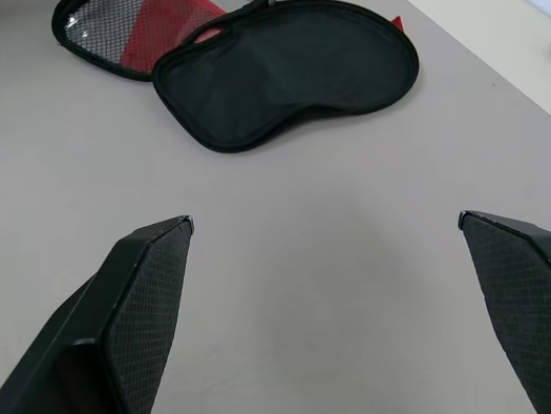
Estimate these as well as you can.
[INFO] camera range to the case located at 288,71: 322 millimeters
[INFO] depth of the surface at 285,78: 316 millimeters
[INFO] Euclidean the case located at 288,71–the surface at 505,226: 265 millimeters
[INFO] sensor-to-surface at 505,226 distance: 85 millimeters
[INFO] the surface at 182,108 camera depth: 291 millimeters
